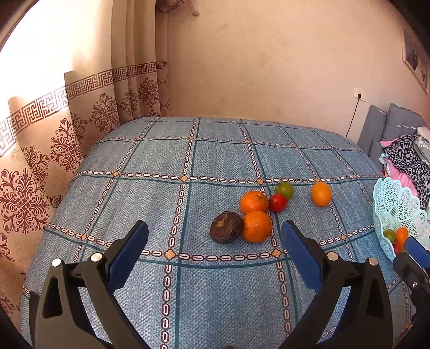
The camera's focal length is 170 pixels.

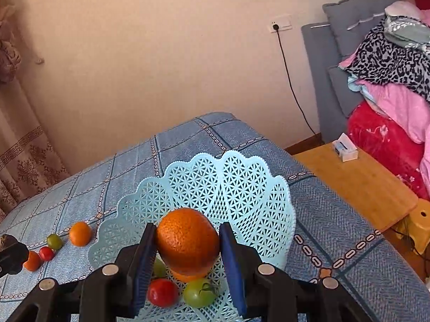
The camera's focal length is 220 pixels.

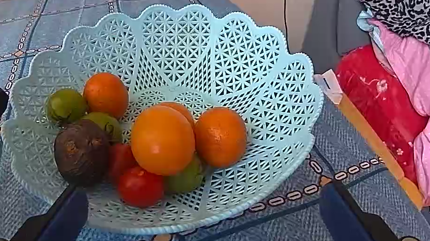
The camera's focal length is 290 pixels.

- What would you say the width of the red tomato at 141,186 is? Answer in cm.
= 2.7
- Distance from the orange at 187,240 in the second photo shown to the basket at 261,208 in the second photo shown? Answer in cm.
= 11.9
